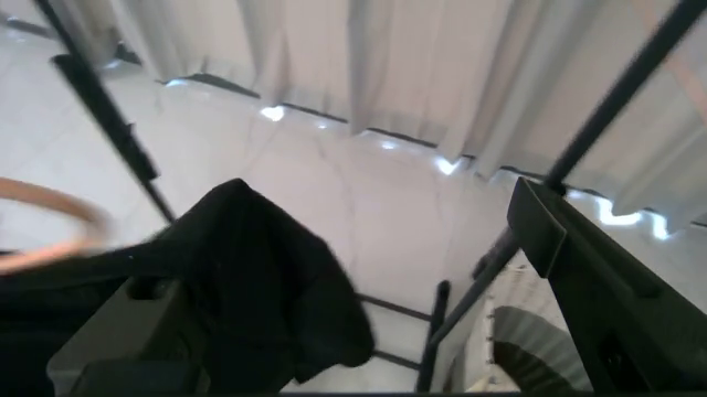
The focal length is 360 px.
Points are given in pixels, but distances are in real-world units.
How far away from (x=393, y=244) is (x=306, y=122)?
0.68m

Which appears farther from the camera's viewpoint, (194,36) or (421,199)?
(194,36)

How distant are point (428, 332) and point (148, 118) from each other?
1422 mm

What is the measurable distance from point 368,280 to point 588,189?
926 millimetres

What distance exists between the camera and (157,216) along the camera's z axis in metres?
1.25

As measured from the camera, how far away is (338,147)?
4.855 ft

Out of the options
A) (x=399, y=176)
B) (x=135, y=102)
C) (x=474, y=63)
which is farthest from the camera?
(x=135, y=102)

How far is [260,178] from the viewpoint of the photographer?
1.37 m

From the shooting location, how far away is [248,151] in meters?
1.45

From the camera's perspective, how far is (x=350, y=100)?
1392 millimetres

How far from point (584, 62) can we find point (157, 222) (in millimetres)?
1446

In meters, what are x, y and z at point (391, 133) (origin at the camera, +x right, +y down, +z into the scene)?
(0.172, -0.279, 1.505)

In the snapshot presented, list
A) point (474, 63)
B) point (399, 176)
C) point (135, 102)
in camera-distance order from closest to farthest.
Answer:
point (474, 63) → point (399, 176) → point (135, 102)

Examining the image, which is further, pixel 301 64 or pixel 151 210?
pixel 301 64

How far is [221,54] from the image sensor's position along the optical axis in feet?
5.10

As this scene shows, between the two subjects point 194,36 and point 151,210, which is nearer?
point 151,210

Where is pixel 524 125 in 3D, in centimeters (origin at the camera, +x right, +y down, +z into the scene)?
(58.0, -25.2, 118.9)

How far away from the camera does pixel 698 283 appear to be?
3.876ft

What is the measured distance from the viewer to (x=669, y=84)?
3.243 ft

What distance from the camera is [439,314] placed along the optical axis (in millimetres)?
1060

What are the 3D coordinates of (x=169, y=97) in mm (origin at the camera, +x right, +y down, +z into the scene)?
(-827, -471, 1625)

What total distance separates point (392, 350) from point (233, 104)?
1.23m

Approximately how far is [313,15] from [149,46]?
2.567 ft
